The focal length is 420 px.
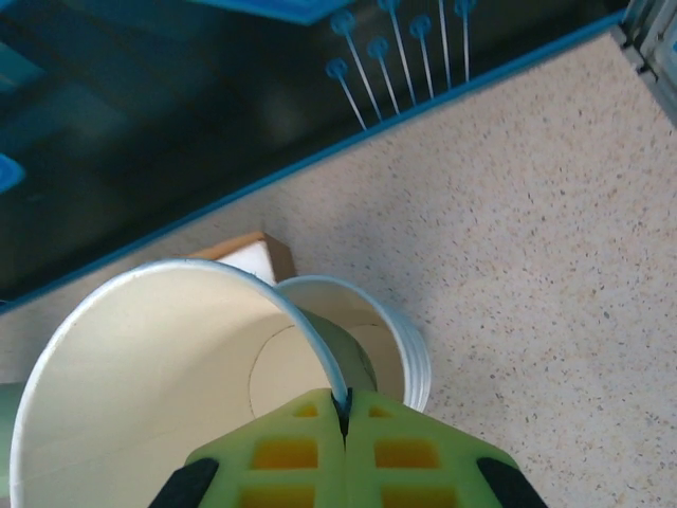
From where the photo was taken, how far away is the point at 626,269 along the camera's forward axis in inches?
12.61

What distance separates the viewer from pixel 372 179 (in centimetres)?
40.4

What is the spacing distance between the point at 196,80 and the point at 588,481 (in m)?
0.414

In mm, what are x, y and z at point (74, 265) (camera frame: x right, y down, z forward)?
(-321, 8, 496)

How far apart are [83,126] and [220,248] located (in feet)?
0.467

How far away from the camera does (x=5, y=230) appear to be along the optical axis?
0.399 m

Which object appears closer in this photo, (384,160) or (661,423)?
(661,423)

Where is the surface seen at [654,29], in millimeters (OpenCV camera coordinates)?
(279, -204, 365)

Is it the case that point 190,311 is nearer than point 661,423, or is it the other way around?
point 190,311

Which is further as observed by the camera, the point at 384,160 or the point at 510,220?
the point at 384,160

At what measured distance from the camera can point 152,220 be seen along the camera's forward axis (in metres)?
0.462

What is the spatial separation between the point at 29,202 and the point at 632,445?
534 mm

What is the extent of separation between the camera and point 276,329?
17.5 cm

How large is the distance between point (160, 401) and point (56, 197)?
0.331 meters

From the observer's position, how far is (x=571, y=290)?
329 millimetres

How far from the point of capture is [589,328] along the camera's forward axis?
319 millimetres

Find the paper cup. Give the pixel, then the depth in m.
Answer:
[159,370], 0.134 m

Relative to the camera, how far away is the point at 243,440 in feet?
0.223
